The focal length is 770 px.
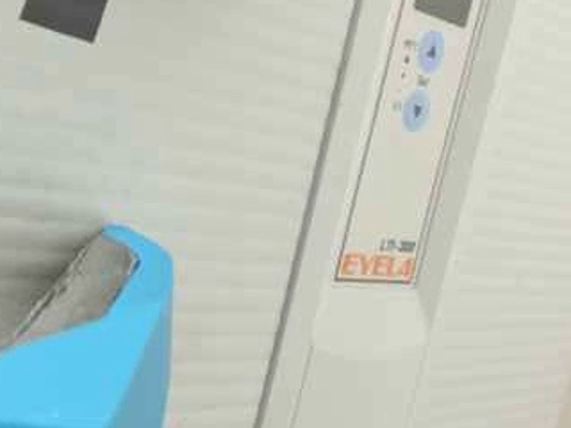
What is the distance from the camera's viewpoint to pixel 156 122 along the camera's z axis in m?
0.131

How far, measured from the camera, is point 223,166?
144mm

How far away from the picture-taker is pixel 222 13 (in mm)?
135

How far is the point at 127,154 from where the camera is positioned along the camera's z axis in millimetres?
129

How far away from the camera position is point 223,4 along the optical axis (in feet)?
0.442

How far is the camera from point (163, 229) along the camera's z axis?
13.8cm

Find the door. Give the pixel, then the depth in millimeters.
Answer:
(154, 141), 132 millimeters

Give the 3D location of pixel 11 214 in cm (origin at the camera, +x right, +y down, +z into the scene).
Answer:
(-4.3, 0.0, 11.8)

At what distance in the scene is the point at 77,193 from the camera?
0.409 feet

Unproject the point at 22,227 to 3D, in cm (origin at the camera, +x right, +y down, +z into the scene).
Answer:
(-4.2, 0.2, 12.0)

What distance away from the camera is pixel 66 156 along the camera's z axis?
12.2cm
